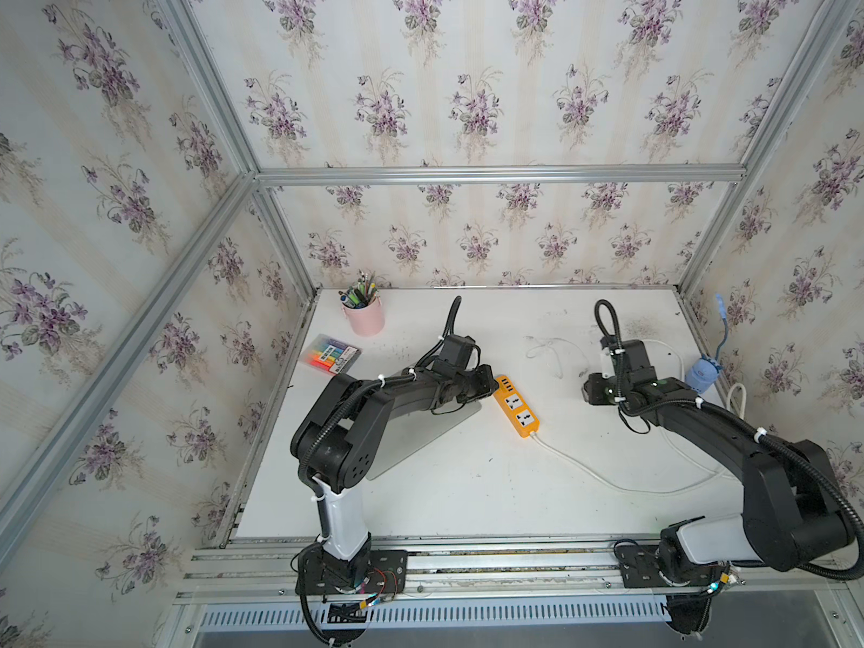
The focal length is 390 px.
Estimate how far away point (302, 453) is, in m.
0.50
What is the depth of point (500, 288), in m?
1.25
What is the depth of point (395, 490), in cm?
104.6
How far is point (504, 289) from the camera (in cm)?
125.1
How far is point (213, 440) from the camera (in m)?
0.83
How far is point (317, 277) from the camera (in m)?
1.20
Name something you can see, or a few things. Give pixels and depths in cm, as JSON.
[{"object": "pens in cup", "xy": [365, 292], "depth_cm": 104.9}, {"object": "white power strip cord", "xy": [538, 453], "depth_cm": 89.7}, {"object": "pink pen cup", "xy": [369, 321], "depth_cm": 104.3}]
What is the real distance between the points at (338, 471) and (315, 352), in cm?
64.4
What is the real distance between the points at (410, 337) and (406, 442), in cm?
30.5
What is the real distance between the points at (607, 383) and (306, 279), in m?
0.92
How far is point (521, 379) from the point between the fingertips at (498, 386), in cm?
7.1
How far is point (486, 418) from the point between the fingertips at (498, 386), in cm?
8.0
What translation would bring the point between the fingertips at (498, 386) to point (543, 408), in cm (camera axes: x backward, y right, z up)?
0.4, 10.8, -5.1
